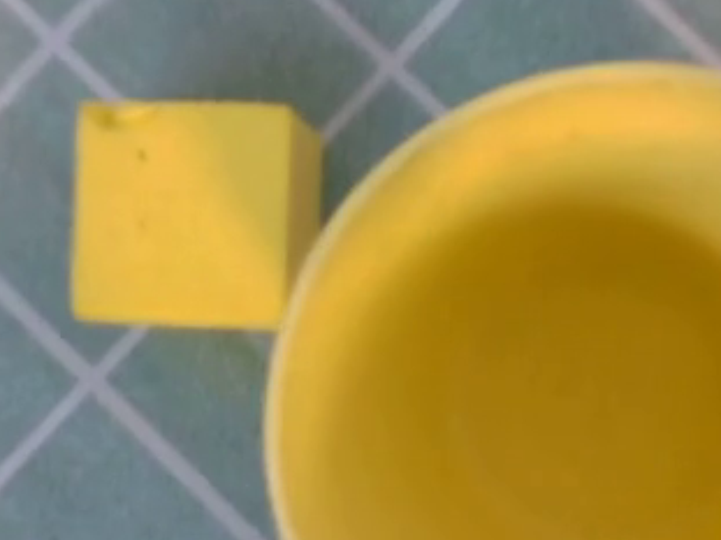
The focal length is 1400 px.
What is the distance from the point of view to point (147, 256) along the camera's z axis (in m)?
0.22

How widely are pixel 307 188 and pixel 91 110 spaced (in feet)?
0.12

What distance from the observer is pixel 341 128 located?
0.764 ft

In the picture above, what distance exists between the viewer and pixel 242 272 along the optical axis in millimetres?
219

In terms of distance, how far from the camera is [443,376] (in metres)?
0.22

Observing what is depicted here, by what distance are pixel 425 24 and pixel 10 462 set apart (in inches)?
3.95

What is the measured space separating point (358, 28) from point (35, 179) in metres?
0.06

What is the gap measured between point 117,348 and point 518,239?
7.1 cm

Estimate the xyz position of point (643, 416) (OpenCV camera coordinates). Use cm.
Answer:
(4.5, 2.3, 22.1)

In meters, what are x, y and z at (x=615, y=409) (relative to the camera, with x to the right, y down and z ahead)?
(0.041, 0.022, 0.221)

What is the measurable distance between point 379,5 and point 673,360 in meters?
0.07

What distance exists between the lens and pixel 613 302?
0.22 meters

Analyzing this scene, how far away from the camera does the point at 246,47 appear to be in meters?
0.24

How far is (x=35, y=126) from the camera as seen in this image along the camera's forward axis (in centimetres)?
24.0

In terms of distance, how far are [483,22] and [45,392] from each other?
0.10 metres

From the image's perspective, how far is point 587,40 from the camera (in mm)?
229

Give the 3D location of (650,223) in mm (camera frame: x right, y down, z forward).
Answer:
(43, -7, 209)

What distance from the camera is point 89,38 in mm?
240
